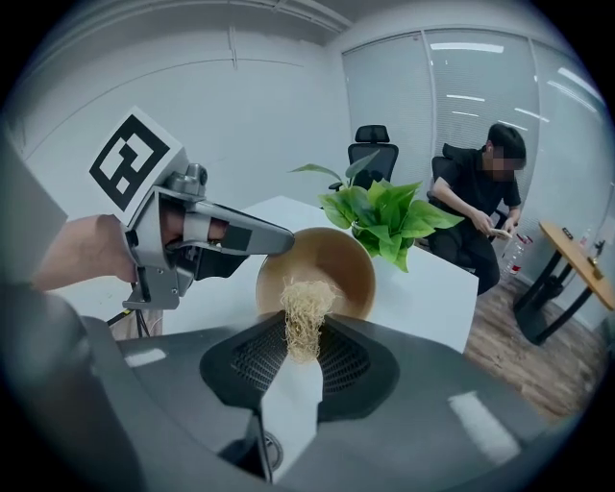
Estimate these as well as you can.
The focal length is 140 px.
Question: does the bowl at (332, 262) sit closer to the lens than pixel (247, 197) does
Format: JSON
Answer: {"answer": true}

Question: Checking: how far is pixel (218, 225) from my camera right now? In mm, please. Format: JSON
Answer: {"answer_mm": 104}

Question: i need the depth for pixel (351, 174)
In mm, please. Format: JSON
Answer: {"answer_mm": 208}

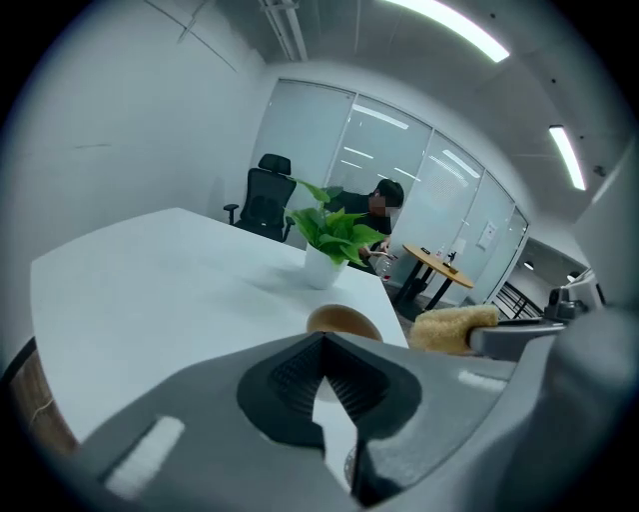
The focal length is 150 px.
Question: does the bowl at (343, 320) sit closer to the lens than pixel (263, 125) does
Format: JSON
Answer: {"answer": true}

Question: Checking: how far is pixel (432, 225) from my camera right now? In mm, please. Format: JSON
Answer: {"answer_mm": 1830}

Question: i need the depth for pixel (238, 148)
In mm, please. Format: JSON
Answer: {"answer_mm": 1562}

